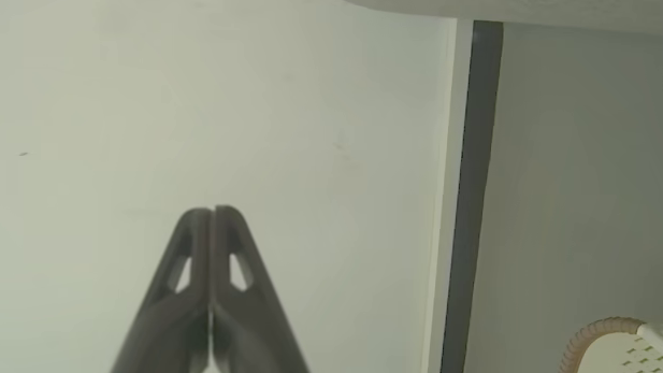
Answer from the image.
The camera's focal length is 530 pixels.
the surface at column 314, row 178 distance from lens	66.0 cm
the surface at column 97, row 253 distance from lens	58.3 cm
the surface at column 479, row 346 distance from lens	73.1 cm
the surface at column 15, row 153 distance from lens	52.0 cm
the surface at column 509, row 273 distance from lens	68.0 cm
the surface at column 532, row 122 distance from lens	64.3 cm
